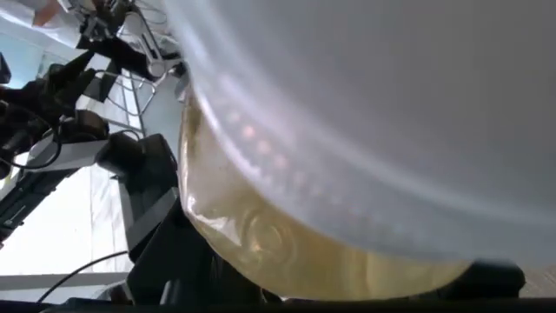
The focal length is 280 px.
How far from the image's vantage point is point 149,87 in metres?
3.10

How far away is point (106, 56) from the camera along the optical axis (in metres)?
2.73

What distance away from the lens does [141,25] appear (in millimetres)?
1682
